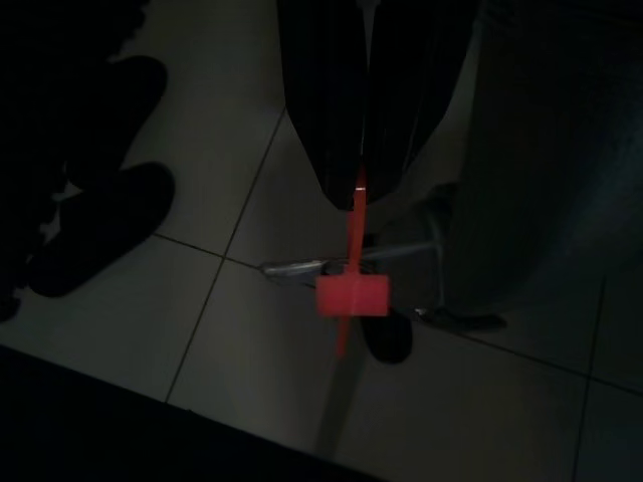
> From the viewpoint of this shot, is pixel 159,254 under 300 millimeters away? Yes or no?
No.
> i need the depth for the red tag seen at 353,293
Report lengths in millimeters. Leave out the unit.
127
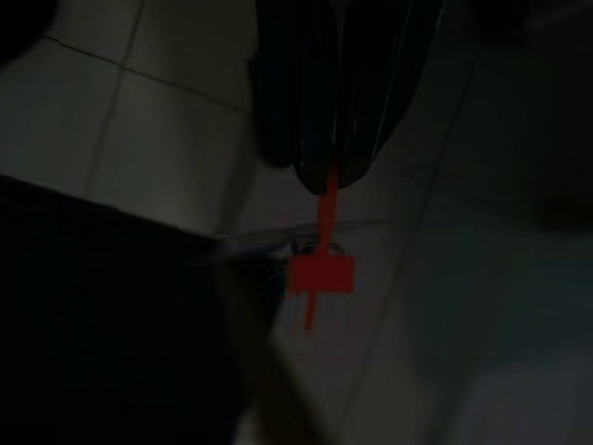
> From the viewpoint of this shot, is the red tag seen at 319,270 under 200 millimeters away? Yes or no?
Yes.
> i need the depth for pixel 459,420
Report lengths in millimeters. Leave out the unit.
866
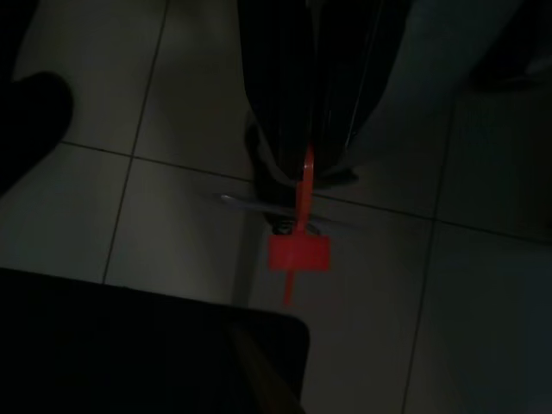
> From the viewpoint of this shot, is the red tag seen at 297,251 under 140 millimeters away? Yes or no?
Yes.
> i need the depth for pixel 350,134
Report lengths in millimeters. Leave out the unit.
78
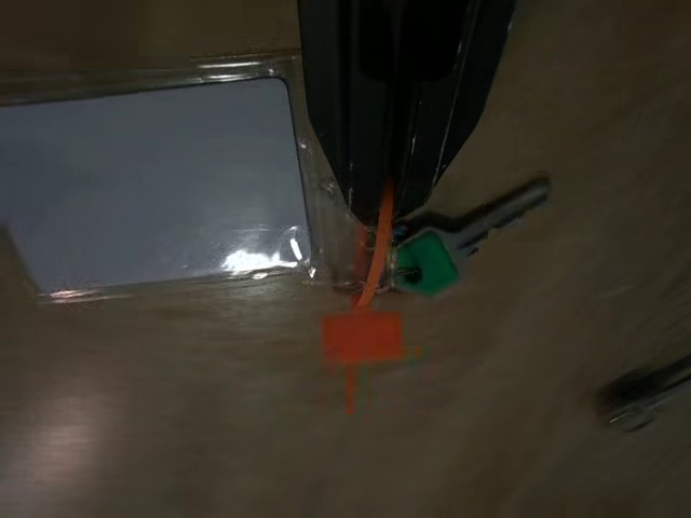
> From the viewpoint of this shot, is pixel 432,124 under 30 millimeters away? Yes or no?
No.
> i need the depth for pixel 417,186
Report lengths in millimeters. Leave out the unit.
86
